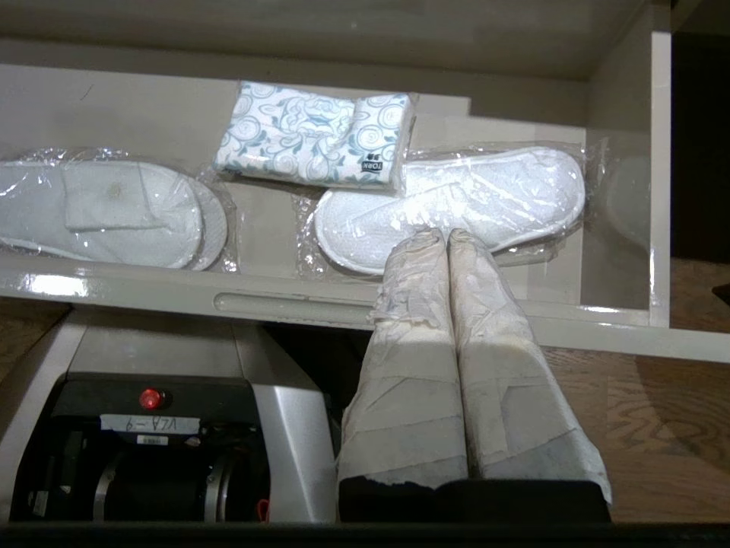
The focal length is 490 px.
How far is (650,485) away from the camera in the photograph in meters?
0.816

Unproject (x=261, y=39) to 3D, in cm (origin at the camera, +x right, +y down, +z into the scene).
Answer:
(-11.1, -25.3, 53.8)

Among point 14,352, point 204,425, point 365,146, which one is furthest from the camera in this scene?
point 14,352

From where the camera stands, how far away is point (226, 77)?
0.568 meters

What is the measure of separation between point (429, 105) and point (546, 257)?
0.695 ft

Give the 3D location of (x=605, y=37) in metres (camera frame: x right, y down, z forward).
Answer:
(0.228, -0.224, 0.446)

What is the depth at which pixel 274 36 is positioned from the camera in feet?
1.729

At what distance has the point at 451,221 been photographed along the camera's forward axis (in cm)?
47.9

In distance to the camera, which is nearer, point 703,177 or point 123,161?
point 123,161

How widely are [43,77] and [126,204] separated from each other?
0.703 feet

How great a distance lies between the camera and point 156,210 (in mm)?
505

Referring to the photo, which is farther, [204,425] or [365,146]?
[204,425]

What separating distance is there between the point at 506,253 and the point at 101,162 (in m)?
0.426

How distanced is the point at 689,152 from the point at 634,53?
25.45 inches

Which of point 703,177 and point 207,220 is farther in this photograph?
point 703,177

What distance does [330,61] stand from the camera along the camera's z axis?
1.839 ft

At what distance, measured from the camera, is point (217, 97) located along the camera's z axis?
0.564m

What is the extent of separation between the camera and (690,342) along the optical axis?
25.9 cm

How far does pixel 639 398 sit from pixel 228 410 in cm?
70.1

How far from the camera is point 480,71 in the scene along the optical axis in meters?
0.542

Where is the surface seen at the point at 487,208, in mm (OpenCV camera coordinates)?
(123, -64, 479)

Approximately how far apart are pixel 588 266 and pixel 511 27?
0.805ft

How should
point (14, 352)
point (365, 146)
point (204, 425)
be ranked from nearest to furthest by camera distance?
point (365, 146)
point (204, 425)
point (14, 352)
